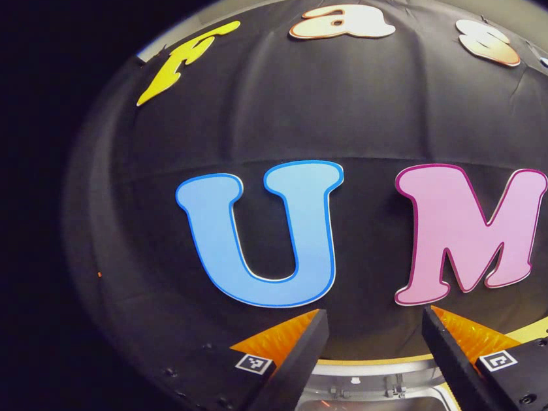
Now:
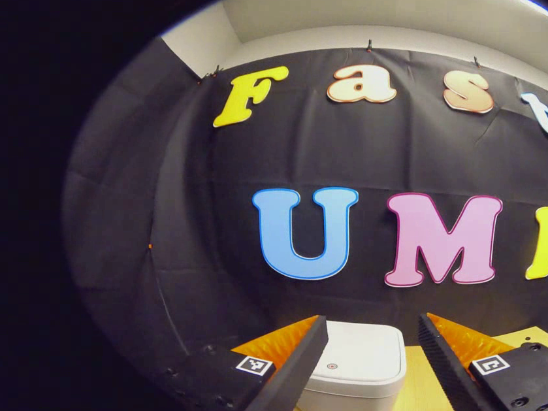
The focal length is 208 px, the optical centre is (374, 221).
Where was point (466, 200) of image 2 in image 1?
[509, 176]
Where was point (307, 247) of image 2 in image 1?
[268, 265]
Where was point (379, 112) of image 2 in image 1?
[371, 48]
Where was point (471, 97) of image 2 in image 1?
[493, 47]
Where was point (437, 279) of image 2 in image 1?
[467, 287]
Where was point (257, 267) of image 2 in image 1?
[210, 295]
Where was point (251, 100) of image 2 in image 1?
[184, 62]
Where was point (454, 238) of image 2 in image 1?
[494, 230]
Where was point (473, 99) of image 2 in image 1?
[497, 50]
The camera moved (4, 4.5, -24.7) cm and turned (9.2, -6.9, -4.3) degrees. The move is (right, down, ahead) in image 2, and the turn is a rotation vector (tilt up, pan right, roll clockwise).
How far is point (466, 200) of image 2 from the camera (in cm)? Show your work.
Same point in image 1: (509, 176)
Lens distortion: too large to triangulate
Depth by eye ≈ 57.5 cm
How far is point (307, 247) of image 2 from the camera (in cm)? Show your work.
Same point in image 1: (268, 265)
Lens distortion: too large to triangulate
Depth by eye ≈ 58.5 cm
